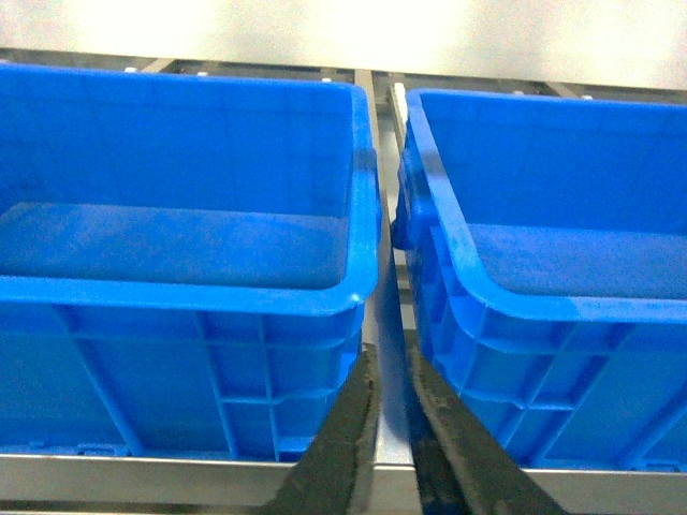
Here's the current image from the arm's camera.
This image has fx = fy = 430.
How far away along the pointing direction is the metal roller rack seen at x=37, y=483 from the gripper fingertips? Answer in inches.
about 3.6 inches
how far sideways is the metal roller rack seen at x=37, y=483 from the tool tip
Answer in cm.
left: 21.3 centimetres
